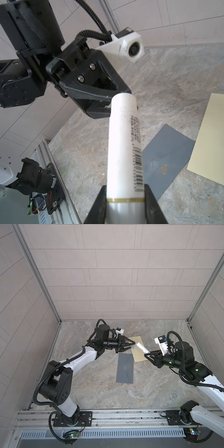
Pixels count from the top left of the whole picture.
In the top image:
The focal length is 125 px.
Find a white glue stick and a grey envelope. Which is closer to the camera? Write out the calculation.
White glue stick: pixel (124, 145), depth ≈ 8.4 cm
Grey envelope: pixel (164, 155), depth ≈ 34.4 cm
Depths: 8.4 < 34.4
Closer to the camera: white glue stick
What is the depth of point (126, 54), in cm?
20.2
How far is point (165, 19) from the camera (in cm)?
54.2
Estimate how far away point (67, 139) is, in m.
0.614
